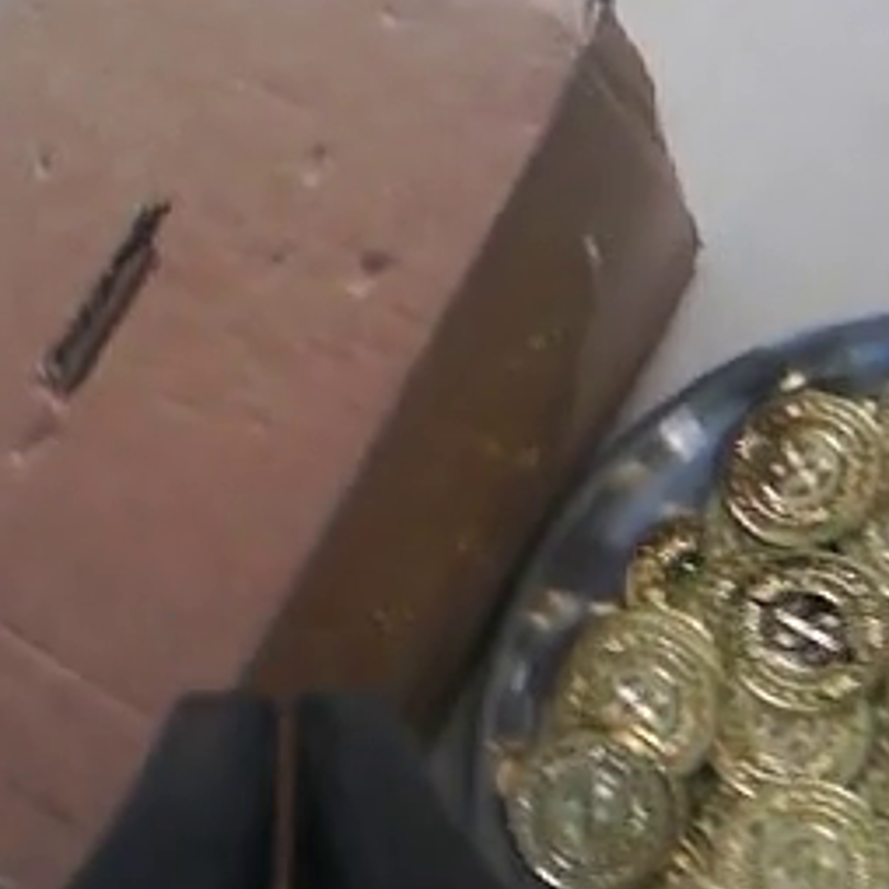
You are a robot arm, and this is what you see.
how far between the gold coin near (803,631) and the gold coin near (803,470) Around 35 millimetres.
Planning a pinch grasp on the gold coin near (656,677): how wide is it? Around 32 millimetres.
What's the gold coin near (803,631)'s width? Around 31 millimetres.
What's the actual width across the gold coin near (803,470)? Around 31 millimetres.
